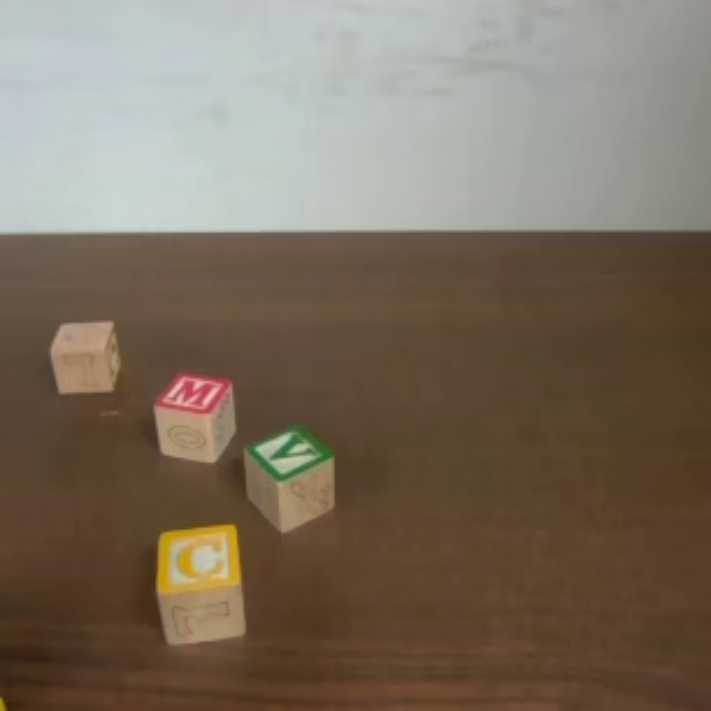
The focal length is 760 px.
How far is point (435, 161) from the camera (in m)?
0.60
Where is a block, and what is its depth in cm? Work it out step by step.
Location: (203, 612)
Edges: (193, 531), (205, 639)
Span in pixels = √((205 - 193)² + (639 - 531)²) = 109 px
Actual span ≈ 4.0 cm
Depth = focal length · actual span / span in pixels = 760 · 4.0 / 109 = 27.9 cm
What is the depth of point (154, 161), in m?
0.60
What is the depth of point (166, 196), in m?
0.61
